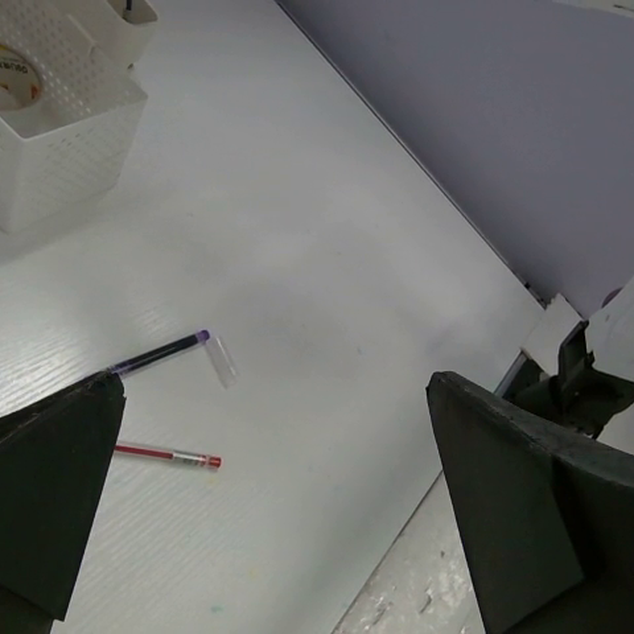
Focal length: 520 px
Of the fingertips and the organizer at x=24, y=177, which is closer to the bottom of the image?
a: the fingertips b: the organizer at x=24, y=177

a

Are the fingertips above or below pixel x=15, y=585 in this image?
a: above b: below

a

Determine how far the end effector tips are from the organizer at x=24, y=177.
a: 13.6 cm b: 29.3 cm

b

